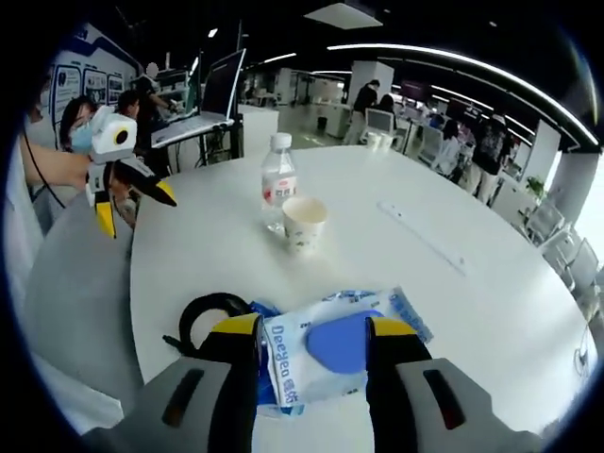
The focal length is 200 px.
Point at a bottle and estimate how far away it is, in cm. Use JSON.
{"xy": [279, 179], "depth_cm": 30.3}
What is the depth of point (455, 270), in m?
0.340
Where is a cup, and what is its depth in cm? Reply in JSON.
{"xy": [305, 212], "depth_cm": 29.6}
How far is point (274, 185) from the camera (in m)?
0.308
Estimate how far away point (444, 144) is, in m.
2.049
